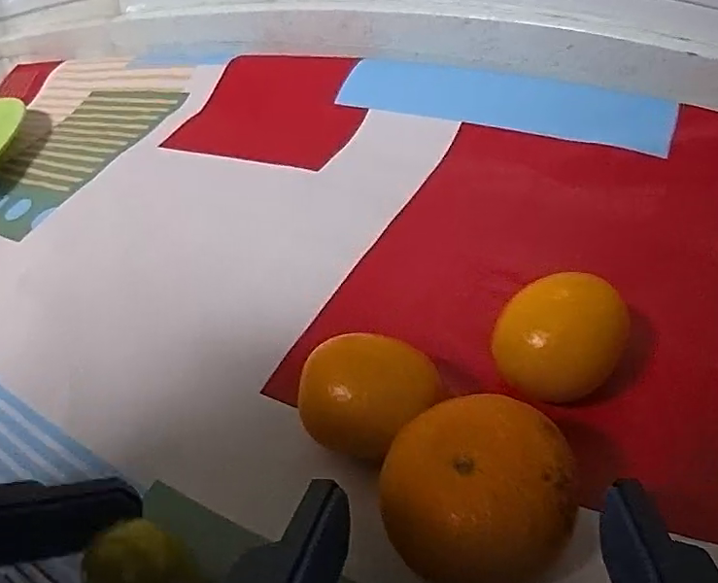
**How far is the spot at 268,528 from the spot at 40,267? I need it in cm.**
17.2 cm

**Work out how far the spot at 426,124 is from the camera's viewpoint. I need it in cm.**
26.1 cm

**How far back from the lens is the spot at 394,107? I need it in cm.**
27.3 cm

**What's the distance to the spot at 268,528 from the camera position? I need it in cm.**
14.0 cm

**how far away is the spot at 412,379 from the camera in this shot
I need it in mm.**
135 mm

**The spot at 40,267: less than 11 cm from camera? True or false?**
False

